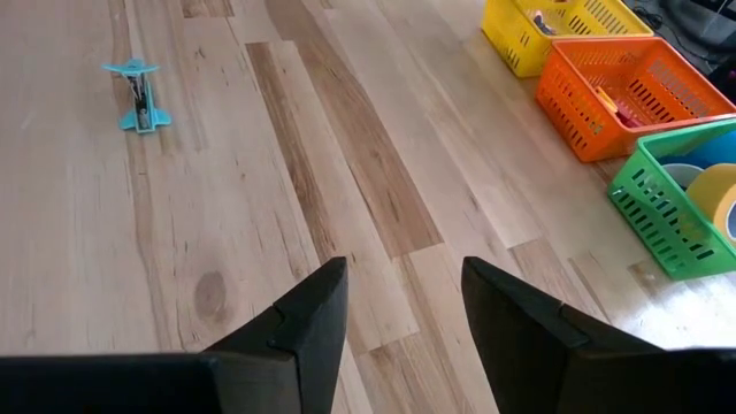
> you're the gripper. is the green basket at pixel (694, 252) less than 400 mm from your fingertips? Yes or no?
Yes
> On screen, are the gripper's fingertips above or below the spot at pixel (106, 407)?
Above
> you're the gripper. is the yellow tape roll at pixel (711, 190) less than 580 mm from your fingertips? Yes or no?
Yes
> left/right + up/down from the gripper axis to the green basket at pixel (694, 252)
217 mm to the right, 68 mm down
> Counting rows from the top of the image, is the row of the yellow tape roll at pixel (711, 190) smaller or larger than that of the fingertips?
Smaller
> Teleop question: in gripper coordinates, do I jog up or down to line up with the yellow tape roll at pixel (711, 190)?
Down
